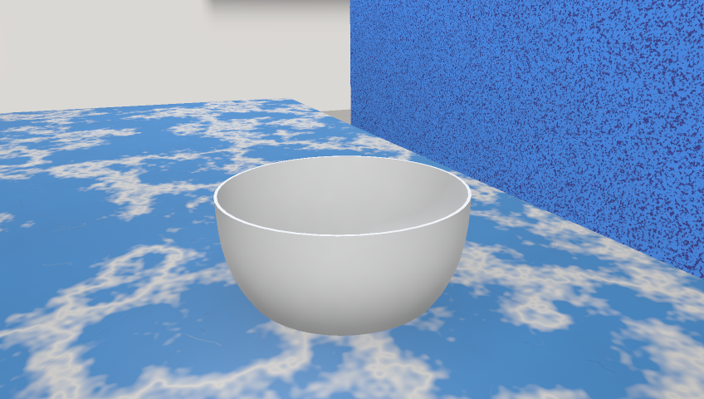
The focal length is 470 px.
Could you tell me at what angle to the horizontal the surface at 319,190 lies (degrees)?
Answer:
83°
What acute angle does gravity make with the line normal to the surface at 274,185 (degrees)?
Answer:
87°
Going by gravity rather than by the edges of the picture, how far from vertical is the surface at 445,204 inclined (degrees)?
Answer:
5°
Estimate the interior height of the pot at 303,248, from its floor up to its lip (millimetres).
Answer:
52 mm
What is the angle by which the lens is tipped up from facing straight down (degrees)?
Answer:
71°
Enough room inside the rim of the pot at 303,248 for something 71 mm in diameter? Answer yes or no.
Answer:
Yes
